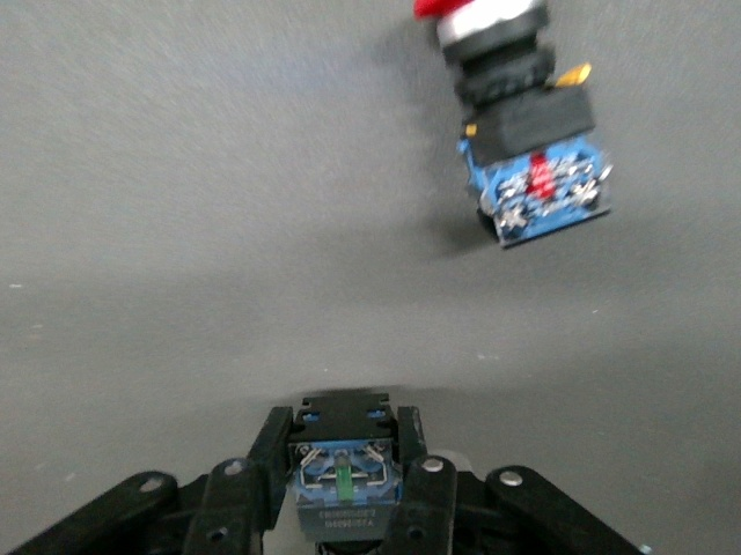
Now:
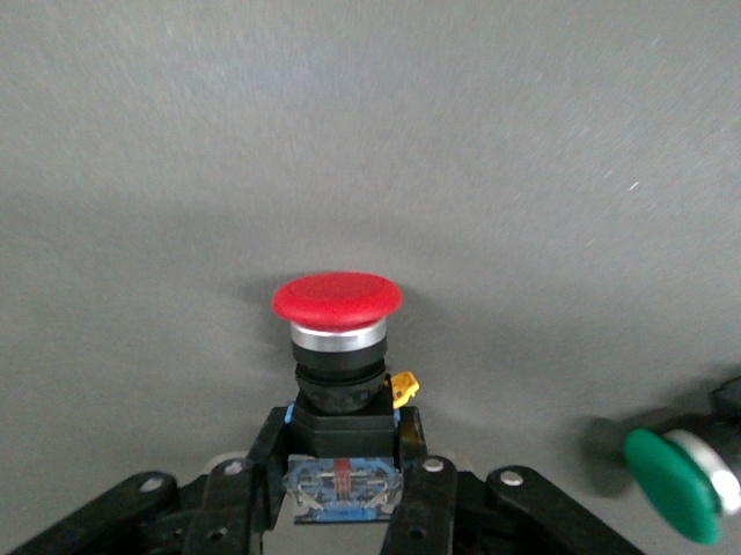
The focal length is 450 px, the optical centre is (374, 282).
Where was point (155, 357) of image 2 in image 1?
[301, 156]
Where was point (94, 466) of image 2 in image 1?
[279, 299]
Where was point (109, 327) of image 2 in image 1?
[246, 140]
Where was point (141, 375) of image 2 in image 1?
[294, 181]
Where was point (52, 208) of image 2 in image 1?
[150, 26]
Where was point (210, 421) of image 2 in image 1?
[377, 208]
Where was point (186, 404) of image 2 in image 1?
[348, 197]
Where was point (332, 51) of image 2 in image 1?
out of view
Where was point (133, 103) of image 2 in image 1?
out of view
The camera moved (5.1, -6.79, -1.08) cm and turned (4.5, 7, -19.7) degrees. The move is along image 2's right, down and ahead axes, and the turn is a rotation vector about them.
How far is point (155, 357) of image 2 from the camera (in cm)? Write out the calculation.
Same point in image 1: (301, 156)
Lens distortion: small
Corrected for the turn = (301, 156) rotated by (-4.5, -7, 19.7) degrees = (288, 164)
Shift in y = 164 - 357 = -193 px
Pixels from centre = 164 - 282 = -118 px
Depth = (focal length * move down - pixels from centre * move ahead) / shift = (450 * (-6.79) - (-118) * (-1.08)) / (-193) = (-3055.5 - 127.44) / (-193) = -3182.94 / (-193) = 16.5 cm
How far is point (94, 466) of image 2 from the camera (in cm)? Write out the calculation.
Same point in image 1: (279, 299)
Lens distortion: small
Corrected for the turn = (279, 299) rotated by (-4.5, -7, 19.7) degrees = (214, 291)
Shift in y = 291 - 466 = -175 px
Pixels from centre = 291 - 282 = 9 px
Depth = (focal length * move down - pixels from centre * move ahead) / shift = (450 * (-6.79) - 9 * (-1.08)) / (-175) = (-3055.5 - (-9.72)) / (-175) = -3045.78 / (-175) = 17.4 cm
